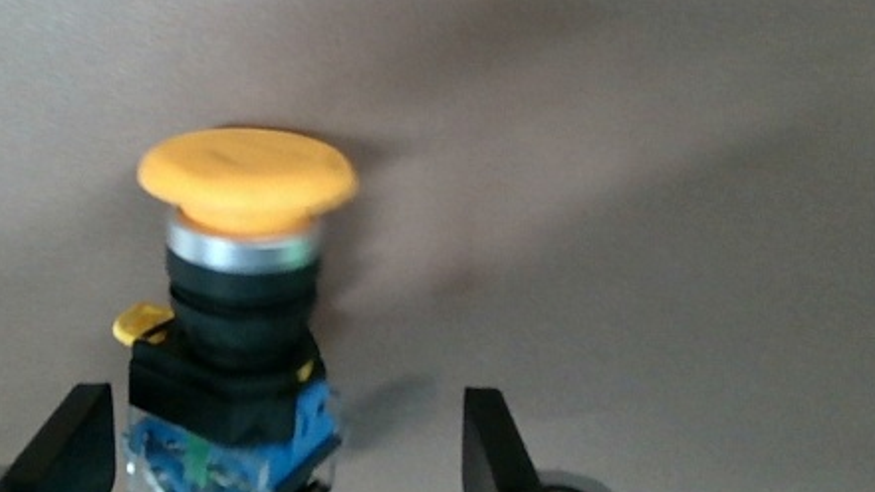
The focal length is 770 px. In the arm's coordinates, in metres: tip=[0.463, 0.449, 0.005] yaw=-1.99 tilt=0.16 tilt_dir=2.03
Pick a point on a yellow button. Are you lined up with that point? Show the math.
Yellow button: pixel (247, 183)
Going straight down, the gripper lands at: (295, 421)
Gap right in the image: about -0.006 m
Gap up in the image: about 0.057 m
Image right, in the arm's axes = (cos(yaw), sin(yaw)) = (cos(-1.99), sin(-1.99)) = (-0.407, -0.913)
Image up, in the arm's axes = (-sin(yaw), cos(yaw)) = (0.913, -0.407)
Move = gap right * image right + gap up * image up = -0.006 * (-0.407, -0.913) + 0.057 * (0.913, -0.407) = (0.054, -0.018) m
New position = tip + move = (0.463, 0.449) + (0.054, -0.018) = (0.517, 0.431) m
Length of the move = sqrt(0.054^2 + (-0.018)^2) = 0.057 m
Lined up (within 0.02 m)? 0.057 >= 0.02, so no
